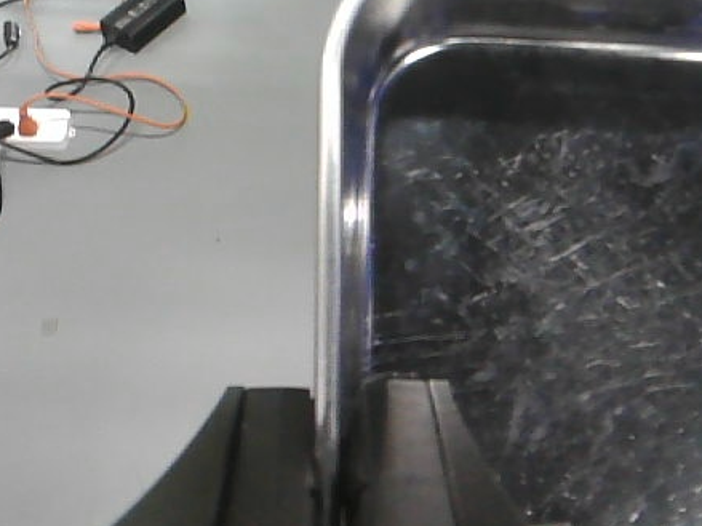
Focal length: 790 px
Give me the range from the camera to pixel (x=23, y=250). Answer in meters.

1.350 m

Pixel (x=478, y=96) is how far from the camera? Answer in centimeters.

17.4 cm

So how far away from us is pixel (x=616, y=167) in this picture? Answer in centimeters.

17.1 cm

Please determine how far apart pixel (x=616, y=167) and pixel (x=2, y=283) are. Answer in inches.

51.4 in

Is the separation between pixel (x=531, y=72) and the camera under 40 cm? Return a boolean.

true

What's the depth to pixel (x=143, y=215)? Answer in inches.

56.1 in

